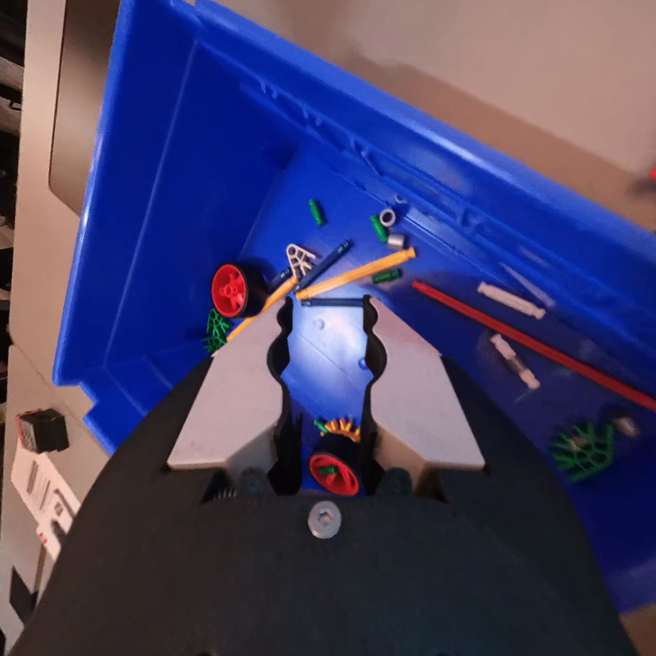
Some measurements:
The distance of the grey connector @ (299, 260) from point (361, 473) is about 15.2 cm.
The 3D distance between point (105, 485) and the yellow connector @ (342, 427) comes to 16.2 cm.
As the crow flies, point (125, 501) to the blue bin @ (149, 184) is 14.8 cm.
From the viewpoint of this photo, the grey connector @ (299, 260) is 19.4 cm away.
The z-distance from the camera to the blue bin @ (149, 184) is 14.1 cm.
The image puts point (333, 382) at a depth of 20.7 cm.
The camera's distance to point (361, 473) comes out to 18.6 cm.
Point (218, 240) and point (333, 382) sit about 13.3 cm from each other.
